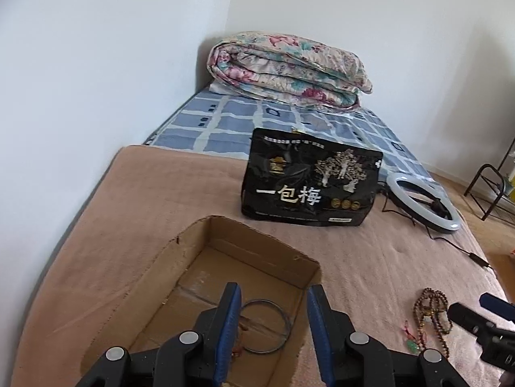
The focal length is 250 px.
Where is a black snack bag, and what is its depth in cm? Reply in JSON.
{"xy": [299, 177], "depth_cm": 39.9}
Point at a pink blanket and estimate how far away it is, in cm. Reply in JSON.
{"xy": [377, 265], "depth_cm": 40.6}
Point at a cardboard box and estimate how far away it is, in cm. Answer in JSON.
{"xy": [218, 250], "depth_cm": 34.8}
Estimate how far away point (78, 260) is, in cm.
27.7
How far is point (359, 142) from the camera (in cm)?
87.7
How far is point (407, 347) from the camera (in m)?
0.294
